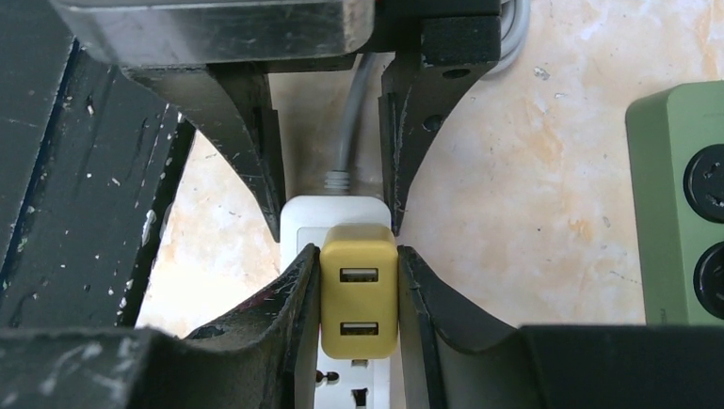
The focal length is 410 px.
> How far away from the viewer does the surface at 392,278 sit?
13.0 cm.
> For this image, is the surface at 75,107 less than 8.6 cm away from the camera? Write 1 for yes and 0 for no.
0
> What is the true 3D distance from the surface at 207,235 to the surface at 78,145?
8.0 cm.
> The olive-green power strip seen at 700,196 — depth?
17.8 cm.
